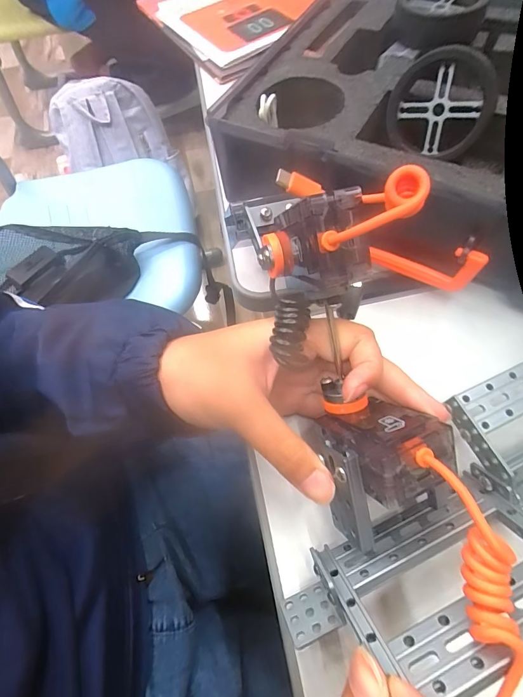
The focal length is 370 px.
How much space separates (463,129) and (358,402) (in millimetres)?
201

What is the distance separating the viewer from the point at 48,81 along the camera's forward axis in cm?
143.6

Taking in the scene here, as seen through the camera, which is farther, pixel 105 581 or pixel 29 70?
pixel 29 70

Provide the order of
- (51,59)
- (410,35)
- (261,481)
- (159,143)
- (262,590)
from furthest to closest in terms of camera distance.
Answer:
(51,59) > (159,143) > (262,590) > (410,35) > (261,481)

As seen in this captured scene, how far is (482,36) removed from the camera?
0.28 meters

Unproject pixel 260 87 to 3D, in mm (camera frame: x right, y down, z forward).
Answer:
(-1, -200, 283)

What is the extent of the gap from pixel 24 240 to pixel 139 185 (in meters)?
0.31

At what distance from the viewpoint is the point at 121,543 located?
11.82 inches

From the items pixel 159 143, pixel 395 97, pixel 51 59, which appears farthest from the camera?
pixel 51 59

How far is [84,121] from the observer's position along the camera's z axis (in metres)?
0.87

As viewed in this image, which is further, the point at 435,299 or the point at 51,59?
the point at 51,59

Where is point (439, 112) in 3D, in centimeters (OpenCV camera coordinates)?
(11.9, -15.8, 24.8)

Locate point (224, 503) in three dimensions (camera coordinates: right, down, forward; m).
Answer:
(-0.037, 0.155, 0.372)

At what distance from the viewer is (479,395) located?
7.97 inches

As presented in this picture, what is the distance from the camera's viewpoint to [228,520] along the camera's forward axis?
14.42 inches

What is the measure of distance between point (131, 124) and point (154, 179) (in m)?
0.27

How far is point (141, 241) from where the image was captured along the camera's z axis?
625 mm

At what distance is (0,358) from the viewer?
253 mm

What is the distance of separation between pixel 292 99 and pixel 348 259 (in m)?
0.20

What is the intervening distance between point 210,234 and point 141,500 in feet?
2.84

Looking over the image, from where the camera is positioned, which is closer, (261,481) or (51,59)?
(261,481)

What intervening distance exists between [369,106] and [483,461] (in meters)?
0.24

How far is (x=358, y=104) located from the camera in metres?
0.26
